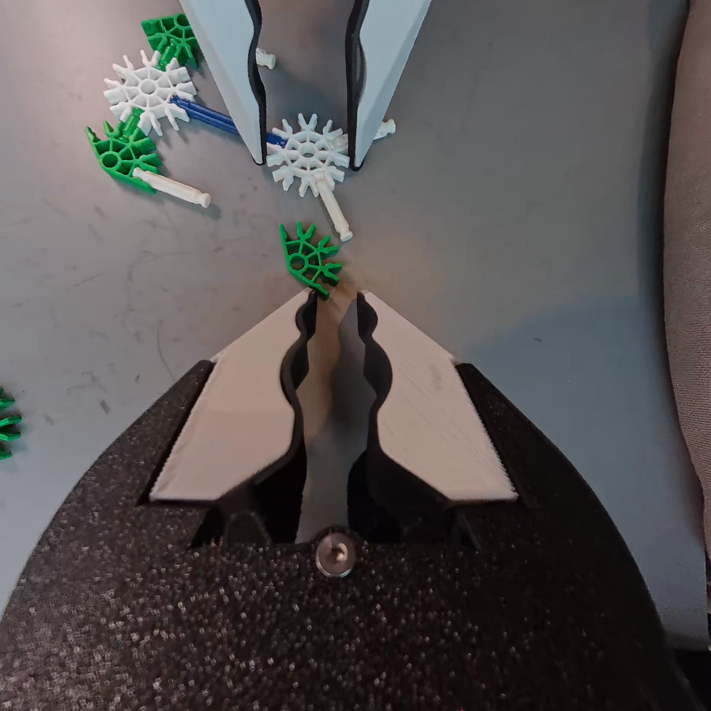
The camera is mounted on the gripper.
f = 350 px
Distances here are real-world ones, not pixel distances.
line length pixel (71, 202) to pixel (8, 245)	3.1 centimeters.
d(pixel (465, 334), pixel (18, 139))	21.7 centimeters.
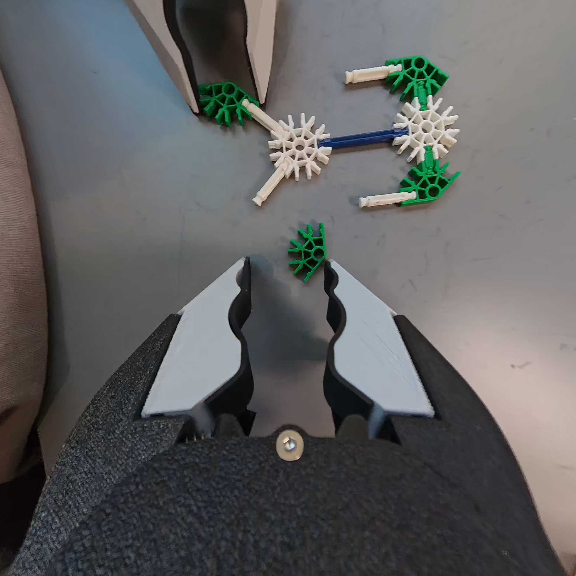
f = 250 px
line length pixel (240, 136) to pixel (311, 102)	4.9 centimeters.
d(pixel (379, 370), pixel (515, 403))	14.7 centimeters.
